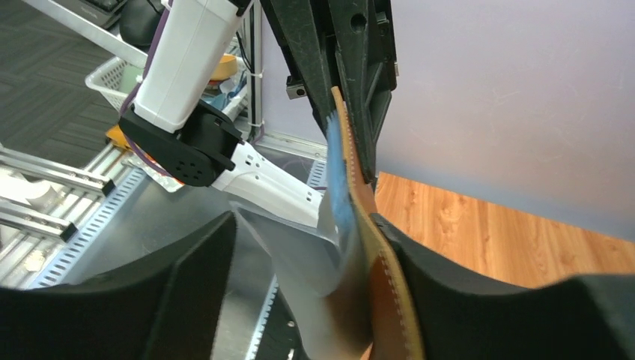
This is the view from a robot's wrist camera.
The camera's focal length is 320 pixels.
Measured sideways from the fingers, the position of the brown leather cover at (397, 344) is 0.030m to the right.
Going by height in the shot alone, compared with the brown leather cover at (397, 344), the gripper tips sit higher.
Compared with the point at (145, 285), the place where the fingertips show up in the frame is higher.
